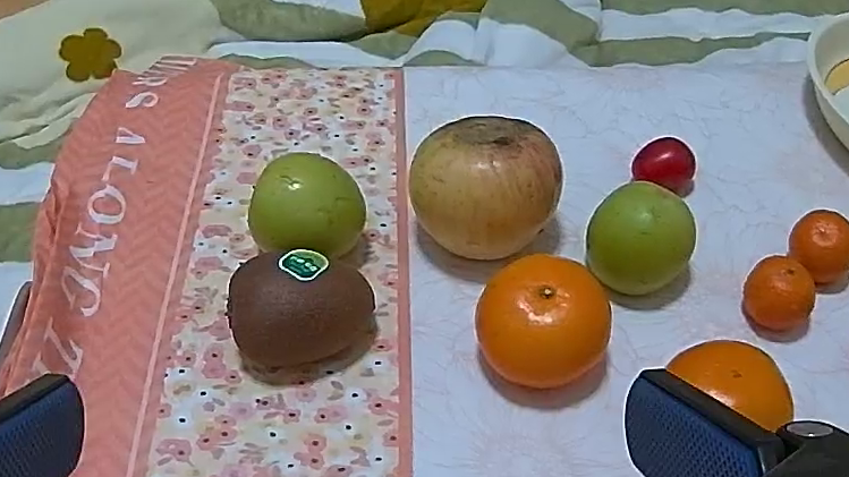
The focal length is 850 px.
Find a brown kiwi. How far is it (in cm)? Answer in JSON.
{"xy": [297, 307], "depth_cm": 35.2}
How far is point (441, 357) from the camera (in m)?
0.37
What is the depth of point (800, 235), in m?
0.39
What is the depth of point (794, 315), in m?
0.36
